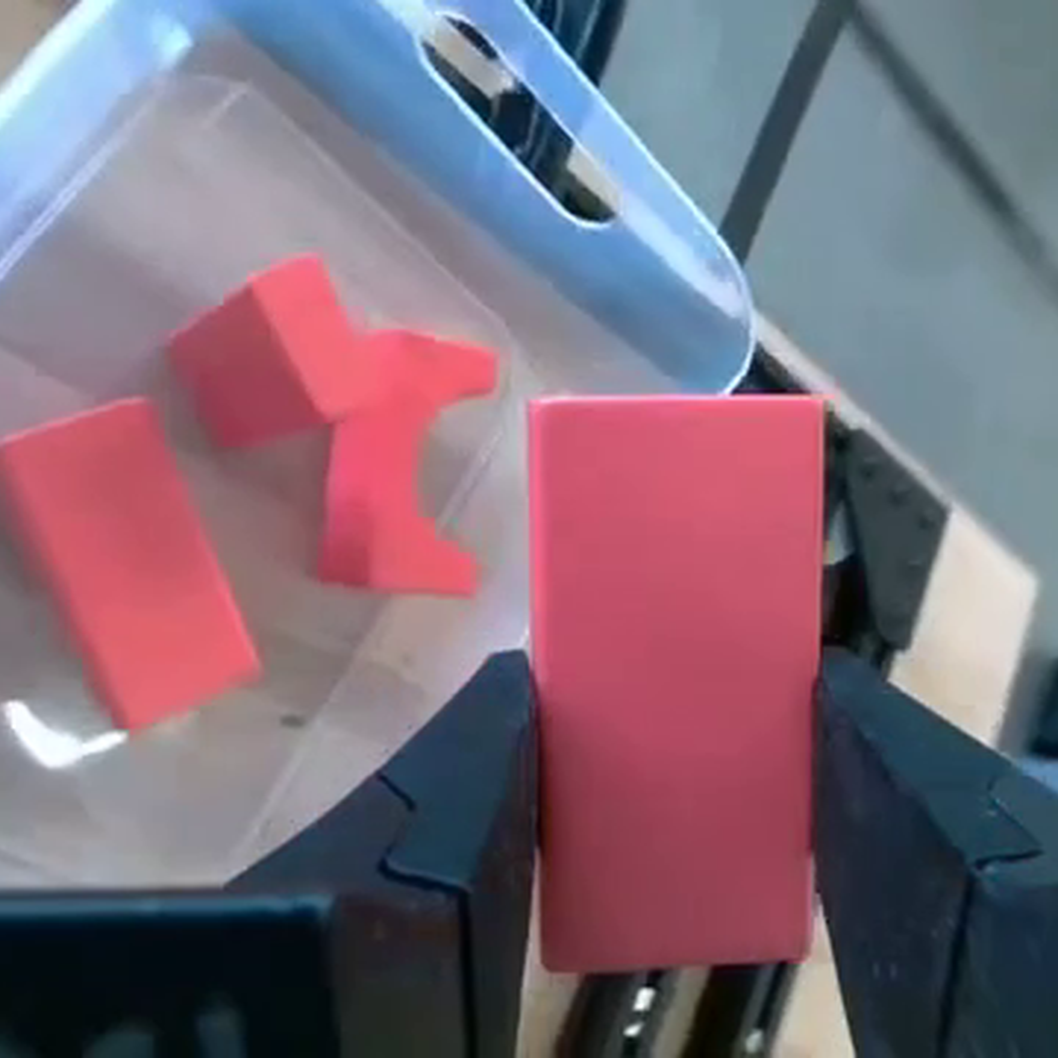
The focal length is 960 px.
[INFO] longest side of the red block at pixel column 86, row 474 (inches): 2.4
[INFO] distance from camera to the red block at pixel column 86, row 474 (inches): 7.2
